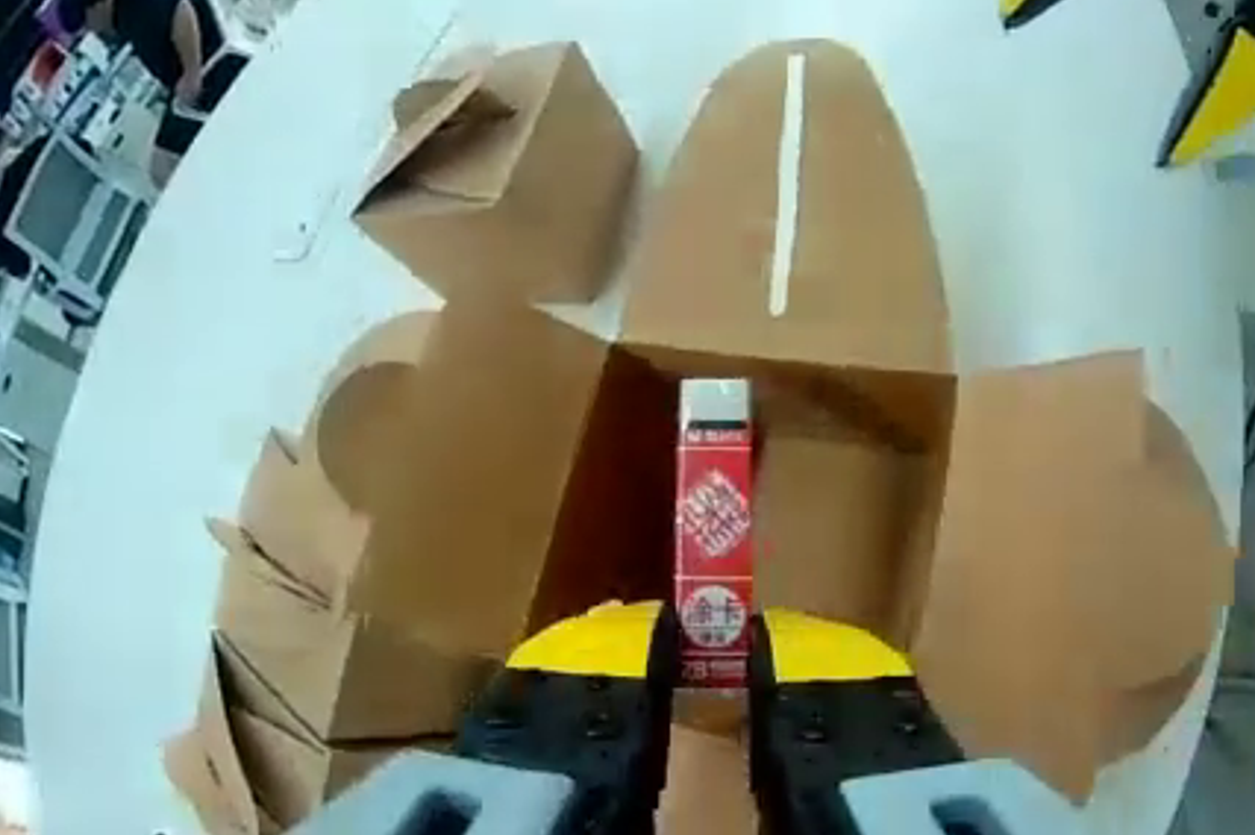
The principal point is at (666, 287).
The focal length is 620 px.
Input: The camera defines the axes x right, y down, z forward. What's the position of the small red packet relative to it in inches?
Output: (0.2, 0.7, 5.2)
